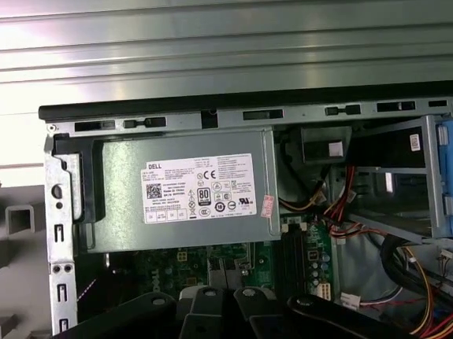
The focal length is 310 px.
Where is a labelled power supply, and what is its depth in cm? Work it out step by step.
Pixel: (186, 189)
Edge pixels: (104, 197), (276, 183)
Size in the image = √((276 − 104)² + (197 − 183)²) = 173 px
True size ≈ 11.9 cm
Depth = focal length × true size ÷ size in the image = 310 × 11.9 ÷ 173 = 21.3 cm
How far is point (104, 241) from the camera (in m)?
0.213
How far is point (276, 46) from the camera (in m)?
0.383
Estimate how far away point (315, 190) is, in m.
0.306
